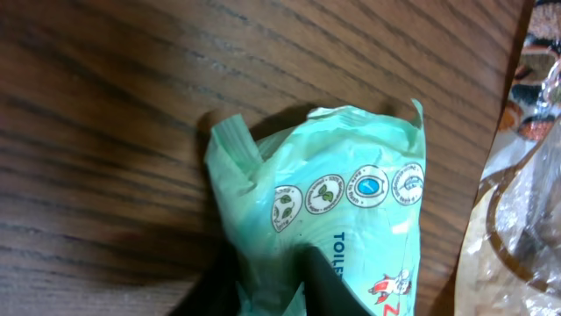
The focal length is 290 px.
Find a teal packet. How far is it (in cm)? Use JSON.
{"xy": [318, 185], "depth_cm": 8.2}
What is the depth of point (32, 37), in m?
0.06
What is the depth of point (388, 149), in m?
0.09
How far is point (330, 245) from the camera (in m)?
0.09
